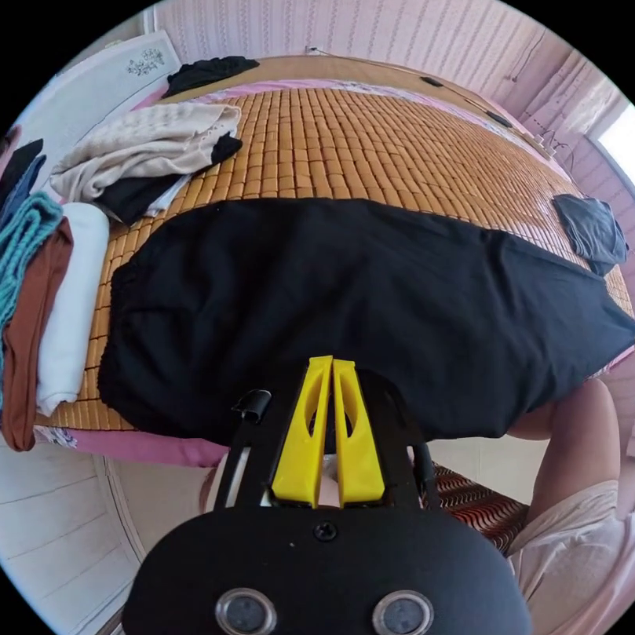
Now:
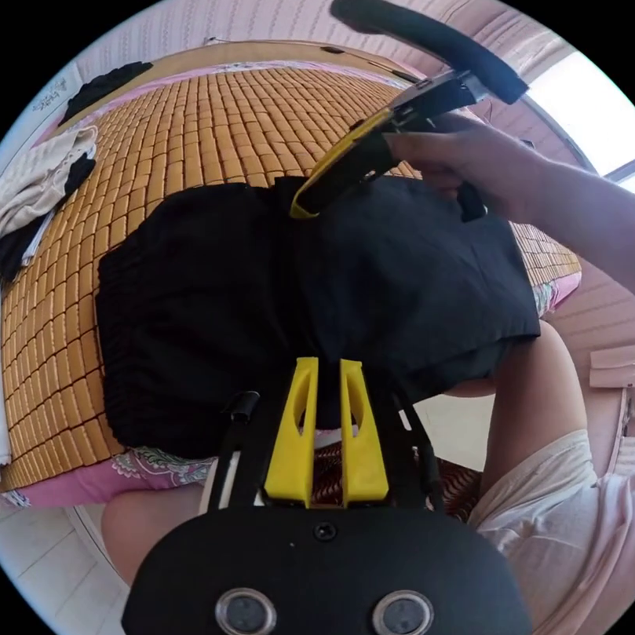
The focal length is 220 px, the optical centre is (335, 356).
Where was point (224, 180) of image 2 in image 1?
[387, 208]
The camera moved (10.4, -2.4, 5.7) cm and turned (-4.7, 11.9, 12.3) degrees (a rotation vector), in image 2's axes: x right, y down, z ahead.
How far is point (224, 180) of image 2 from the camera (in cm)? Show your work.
Match in image 1: (387, 208)
Lens distortion: too large to triangulate
Depth ~ 19.5 cm
